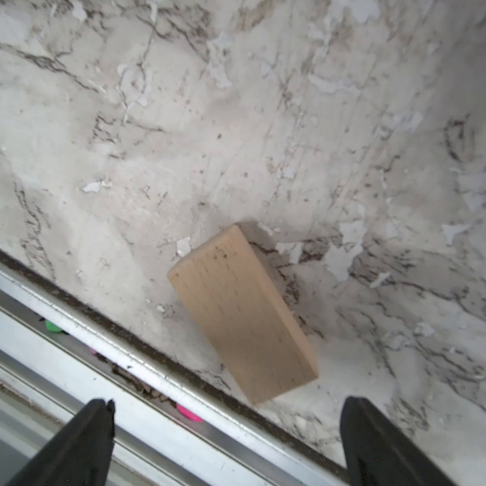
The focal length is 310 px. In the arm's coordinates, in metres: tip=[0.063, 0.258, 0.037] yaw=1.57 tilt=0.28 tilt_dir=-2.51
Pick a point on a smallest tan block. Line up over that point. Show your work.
Smallest tan block: at (228, 294)
Where the gripper would land: (230, 379)
Gap right in the picture ≈ -0.001 m
Gap up in the picture ≈ 0.032 m
Picture right, in the arm's axes = (cos(yaw), sin(yaw)) = (cos(1.57), sin(1.57)) = (0.001, 1.000)
Picture up, in the arm's axes = (-sin(yaw), cos(yaw)) = (-1.000, 0.001)
Move = gap right * picture right + gap up * picture up = -0.001 * (0.001, 1.000) + 0.032 * (-1.000, 0.001) = (-0.032, -0.001) m
New position = tip + move = (0.063, 0.258) + (-0.032, -0.001) = (0.031, 0.257) m
Length of the move = sqrt((-0.032)^2 + (-0.001)^2) = 0.032 m
Lined up before the move (within 0.02 m)? 0.032 >= 0.02, so no
